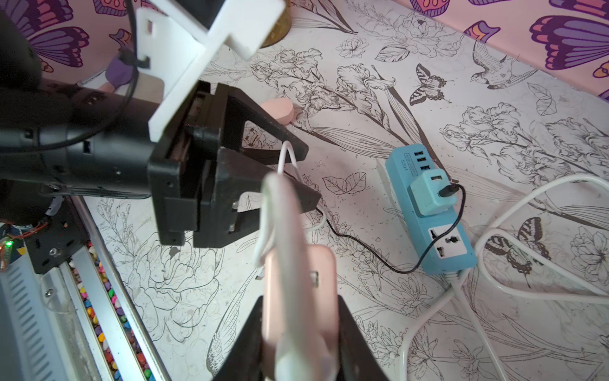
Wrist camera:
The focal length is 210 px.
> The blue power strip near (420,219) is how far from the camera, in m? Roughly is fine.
0.26m
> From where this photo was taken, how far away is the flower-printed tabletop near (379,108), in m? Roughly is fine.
0.37m
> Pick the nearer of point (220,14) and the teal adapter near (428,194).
point (220,14)
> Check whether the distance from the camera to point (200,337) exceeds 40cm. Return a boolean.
false
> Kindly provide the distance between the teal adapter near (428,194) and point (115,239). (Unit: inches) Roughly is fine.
17in
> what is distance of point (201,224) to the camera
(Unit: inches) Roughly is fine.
5in
